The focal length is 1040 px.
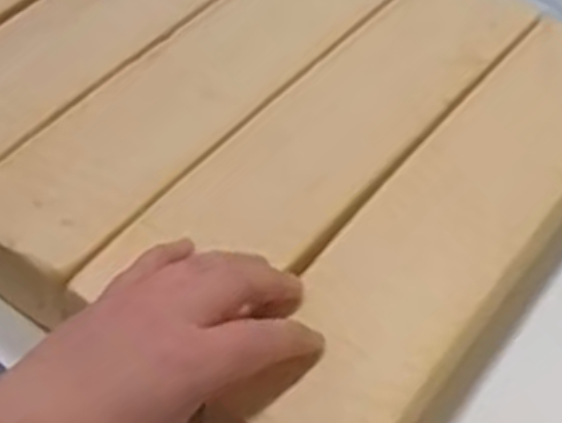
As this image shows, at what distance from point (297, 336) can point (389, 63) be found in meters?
0.211

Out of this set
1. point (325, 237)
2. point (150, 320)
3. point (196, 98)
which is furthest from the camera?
point (196, 98)

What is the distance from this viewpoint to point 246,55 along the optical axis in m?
0.597

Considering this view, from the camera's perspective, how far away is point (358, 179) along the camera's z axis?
1.771 ft

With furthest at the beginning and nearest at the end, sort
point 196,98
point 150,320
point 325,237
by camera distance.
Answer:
1. point 196,98
2. point 325,237
3. point 150,320

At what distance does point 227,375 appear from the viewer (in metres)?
0.431

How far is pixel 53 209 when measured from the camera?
509 mm

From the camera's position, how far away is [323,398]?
45.7 centimetres

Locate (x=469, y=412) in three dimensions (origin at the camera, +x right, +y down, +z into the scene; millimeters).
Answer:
(92, 98, 520)

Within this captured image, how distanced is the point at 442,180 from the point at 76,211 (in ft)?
0.624

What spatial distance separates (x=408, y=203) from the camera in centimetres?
53.7

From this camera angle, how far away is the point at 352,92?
23.08 inches

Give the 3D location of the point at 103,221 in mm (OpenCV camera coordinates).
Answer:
(-87, 5, 505)

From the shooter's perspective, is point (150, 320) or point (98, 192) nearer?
point (150, 320)

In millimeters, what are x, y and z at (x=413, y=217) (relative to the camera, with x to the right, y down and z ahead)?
(66, 3, 531)

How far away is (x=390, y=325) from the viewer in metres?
0.486

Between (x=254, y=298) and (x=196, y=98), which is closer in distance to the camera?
(x=254, y=298)

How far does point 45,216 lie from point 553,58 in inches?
12.31

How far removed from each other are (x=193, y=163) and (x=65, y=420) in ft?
0.594

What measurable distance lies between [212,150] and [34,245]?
0.109 m

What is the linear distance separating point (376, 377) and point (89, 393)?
0.438 ft

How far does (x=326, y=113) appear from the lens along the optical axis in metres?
0.571

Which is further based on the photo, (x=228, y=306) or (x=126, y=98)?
(x=126, y=98)
